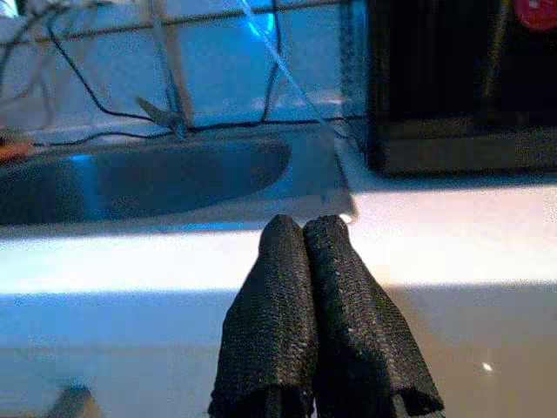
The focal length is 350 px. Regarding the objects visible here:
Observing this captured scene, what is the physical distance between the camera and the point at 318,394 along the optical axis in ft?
0.213

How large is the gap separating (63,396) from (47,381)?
14mm

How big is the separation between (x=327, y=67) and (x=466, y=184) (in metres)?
0.374

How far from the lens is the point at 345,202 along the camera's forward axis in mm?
261

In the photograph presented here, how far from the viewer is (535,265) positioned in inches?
6.44

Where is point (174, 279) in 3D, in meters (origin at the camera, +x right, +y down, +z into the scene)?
(-0.054, 0.038, 0.180)

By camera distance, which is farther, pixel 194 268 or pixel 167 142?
pixel 167 142

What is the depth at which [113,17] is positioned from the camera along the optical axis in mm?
584

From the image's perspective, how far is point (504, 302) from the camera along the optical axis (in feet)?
0.520

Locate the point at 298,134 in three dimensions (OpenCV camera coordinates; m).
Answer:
(0.027, -0.104, 0.526)

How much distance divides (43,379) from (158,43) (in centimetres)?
53.7

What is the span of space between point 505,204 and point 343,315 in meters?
0.214

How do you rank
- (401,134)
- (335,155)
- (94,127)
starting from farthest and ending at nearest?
(94,127)
(335,155)
(401,134)

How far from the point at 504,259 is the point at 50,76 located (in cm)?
75.6

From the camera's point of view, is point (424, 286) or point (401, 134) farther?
point (401, 134)

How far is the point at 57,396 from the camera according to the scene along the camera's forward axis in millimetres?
215

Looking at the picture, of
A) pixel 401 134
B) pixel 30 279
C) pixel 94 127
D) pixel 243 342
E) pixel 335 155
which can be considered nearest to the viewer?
pixel 243 342

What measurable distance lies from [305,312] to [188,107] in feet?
2.063

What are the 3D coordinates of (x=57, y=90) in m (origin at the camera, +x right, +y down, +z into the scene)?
(-0.416, -0.213, 0.652)

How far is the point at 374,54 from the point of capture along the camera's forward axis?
0.890 ft

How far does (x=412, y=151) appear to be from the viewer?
0.268 m

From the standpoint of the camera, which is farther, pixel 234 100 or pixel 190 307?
pixel 234 100

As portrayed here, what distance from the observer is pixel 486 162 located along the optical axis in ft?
0.856
